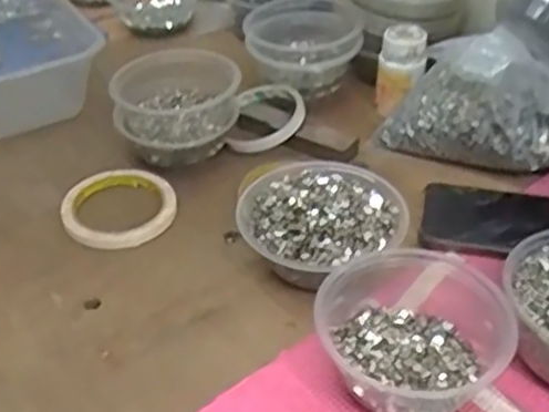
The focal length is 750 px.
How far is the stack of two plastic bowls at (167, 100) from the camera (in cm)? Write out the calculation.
Endpoints: (112, 108), (239, 108)
True size ≈ 11.8 cm
Size in pixels = 239 - 112 = 127 px
Distance from the camera = focal length × true size / size in pixels = 750 × 11.8 / 127 = 69.7 cm
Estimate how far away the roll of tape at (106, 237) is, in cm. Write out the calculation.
Endpoints: (59, 209), (176, 209)
True size ≈ 10.2 cm
Size in pixels = 176 - 59 = 117 px
Distance from the camera = focal length × true size / size in pixels = 750 × 10.2 / 117 = 65.4 cm
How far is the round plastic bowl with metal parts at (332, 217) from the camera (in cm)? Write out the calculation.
Endpoints: (235, 222), (409, 222)
True size ≈ 13.2 cm
Size in pixels = 409 - 235 = 174 px
Distance from the camera = focal length × true size / size in pixels = 750 × 13.2 / 174 = 56.9 cm
